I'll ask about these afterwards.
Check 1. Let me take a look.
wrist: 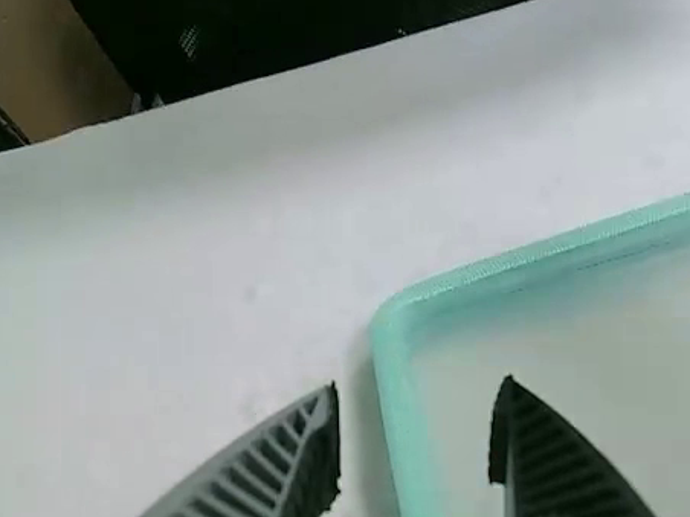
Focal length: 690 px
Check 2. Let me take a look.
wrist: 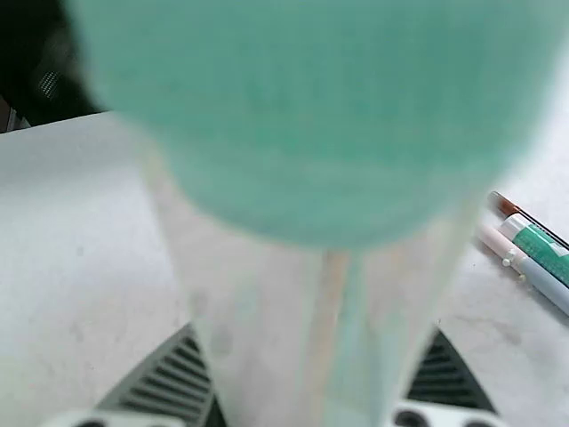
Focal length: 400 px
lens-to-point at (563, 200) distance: 306 millimeters
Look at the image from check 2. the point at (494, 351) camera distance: 227 millimeters
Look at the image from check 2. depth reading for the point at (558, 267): 253 millimeters
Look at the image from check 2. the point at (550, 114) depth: 385 millimeters
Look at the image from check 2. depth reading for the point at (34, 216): 310 millimeters
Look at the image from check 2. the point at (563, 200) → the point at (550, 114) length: 124 millimeters
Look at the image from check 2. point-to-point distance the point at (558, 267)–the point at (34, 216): 371 millimeters
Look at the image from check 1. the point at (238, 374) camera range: 267 millimeters
